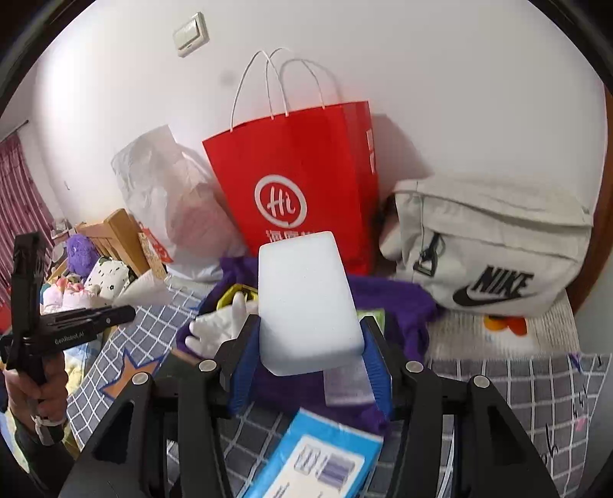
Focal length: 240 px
Of the two, the spot at pixel (297, 249) and the grey Nike bag at (490, 245), the one nearest the camera is the spot at pixel (297, 249).
Taking depth into account, the grey Nike bag at (490, 245) and the blue packet at (310, 464) are 0.30 metres apart.
The distance from the spot at pixel (297, 249) to the white sponge block at (307, 299) is 0.03 metres.
Of the spot at pixel (426, 158) and the spot at pixel (160, 313), the more remote from the camera is the spot at pixel (160, 313).
The white sponge block at (307, 299) sits 0.11 metres from the camera.
Straight-line distance, the spot at pixel (150, 107) to the spot at pixel (382, 441): 0.78 metres.
The distance between the lens and the blue packet at (310, 464) is 0.15 metres.
